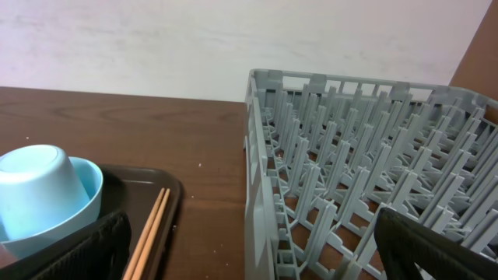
the wooden chopstick at pixel (x=135, y=256) depth from viewpoint (inches):
9.6
sideways and up-down TCP shift to the small light-blue bowl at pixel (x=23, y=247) (inches; positive means right and up):
[-7.3, -3.9]
sideways move to the wooden chopstick at pixel (x=135, y=256) (inches; positive means right):
-4.3
the brown serving tray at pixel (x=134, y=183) horizontal side vs hand:
left
camera depth of the small light-blue bowl (inches):
8.2
TCP approach distance the brown serving tray (inches):
8.4
